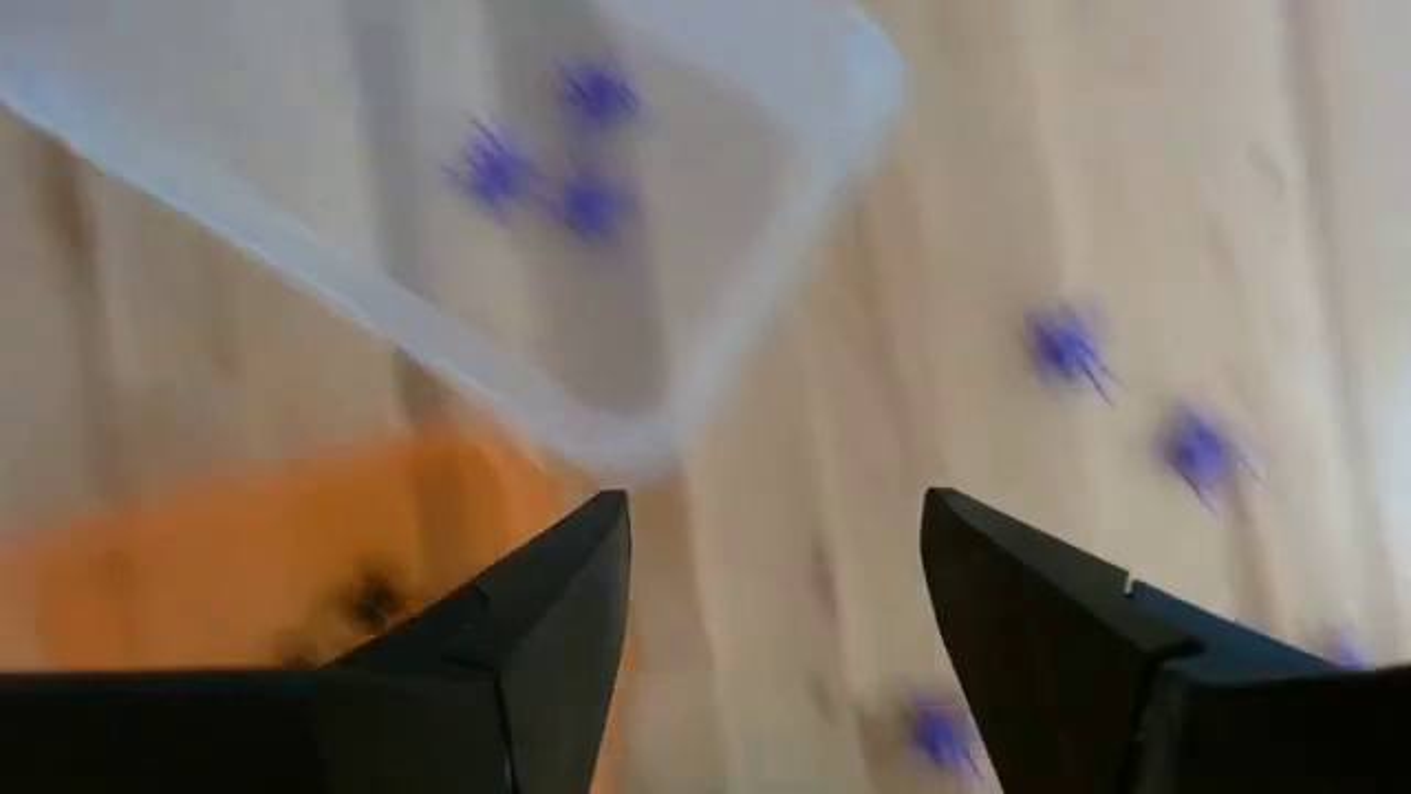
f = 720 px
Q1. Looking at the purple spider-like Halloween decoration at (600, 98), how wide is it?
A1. around 0.9 in

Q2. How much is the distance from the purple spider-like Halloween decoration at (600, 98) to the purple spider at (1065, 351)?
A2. around 6.8 in

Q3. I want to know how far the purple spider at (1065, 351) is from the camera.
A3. around 9.3 in

